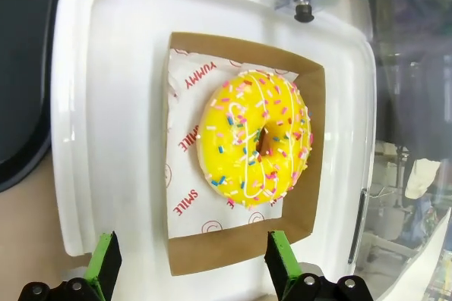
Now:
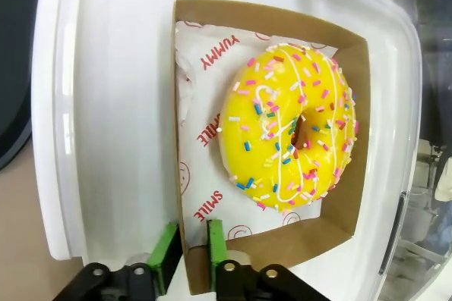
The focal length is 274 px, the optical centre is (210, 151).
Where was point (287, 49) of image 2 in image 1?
[255, 75]
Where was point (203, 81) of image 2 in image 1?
[186, 98]
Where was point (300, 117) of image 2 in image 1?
[263, 129]
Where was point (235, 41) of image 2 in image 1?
[213, 66]
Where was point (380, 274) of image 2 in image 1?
[349, 263]
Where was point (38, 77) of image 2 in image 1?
[60, 99]
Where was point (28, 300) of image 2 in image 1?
hidden
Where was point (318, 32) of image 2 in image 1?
[280, 58]
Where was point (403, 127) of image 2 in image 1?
[360, 132]
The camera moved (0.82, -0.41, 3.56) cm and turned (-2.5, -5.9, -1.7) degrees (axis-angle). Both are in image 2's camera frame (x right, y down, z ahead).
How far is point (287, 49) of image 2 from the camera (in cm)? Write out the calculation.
Match in image 1: (255, 75)
Lens distortion: too large to triangulate
Depth ~ 12.7 cm
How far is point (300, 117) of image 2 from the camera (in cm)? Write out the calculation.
Match in image 1: (263, 129)
Lens distortion: small
Without the rotation = (263, 129) rotated by (2.5, 5.9, 1.7) degrees = (294, 118)
Parallax in x = 294 - 300 = -6 px, too small to triangulate
Depth ~ 14.7 cm
